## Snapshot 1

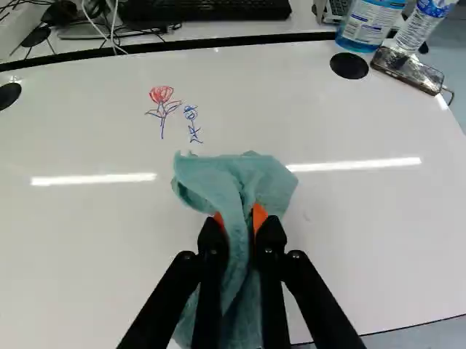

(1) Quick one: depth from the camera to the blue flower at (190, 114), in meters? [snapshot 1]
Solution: 0.362 m.
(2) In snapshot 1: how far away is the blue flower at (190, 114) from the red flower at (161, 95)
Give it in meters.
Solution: 0.088 m.
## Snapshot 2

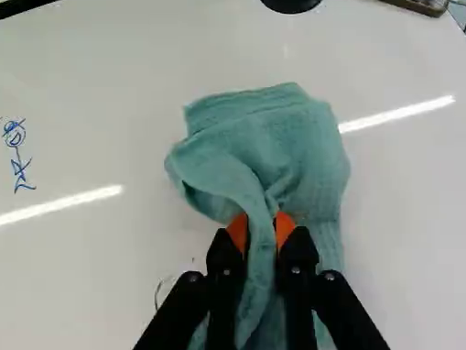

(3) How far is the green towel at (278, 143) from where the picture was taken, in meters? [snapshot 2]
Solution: 0.164 m.
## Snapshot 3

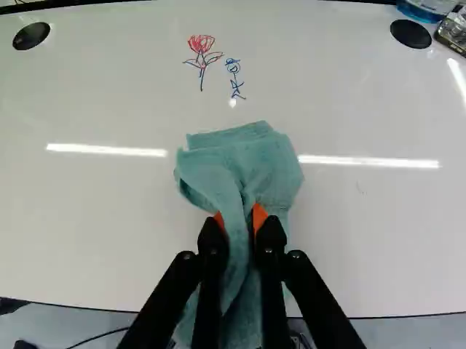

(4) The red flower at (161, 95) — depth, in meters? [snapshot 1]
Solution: 0.381 m.
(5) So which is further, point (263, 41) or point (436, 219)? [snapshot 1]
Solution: Point (263, 41).
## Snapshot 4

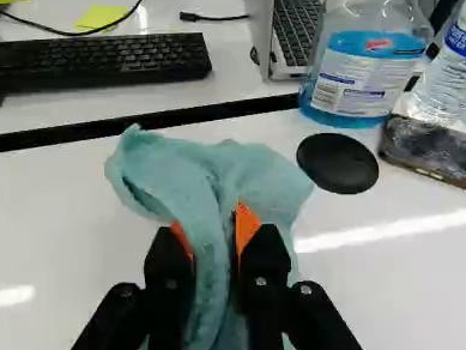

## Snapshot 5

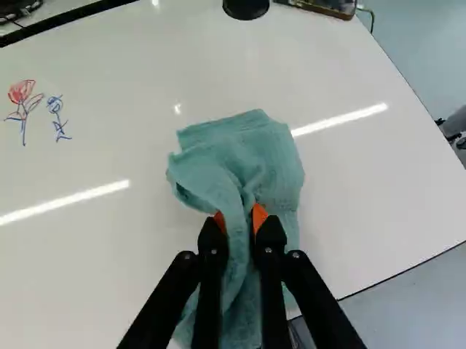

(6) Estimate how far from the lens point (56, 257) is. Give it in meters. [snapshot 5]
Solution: 0.217 m.
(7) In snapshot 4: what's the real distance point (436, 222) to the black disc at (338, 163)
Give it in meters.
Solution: 0.107 m.
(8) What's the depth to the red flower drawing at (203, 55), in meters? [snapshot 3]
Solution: 0.333 m.
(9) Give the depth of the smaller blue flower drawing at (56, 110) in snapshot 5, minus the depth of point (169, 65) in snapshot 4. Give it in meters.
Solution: -0.114 m.
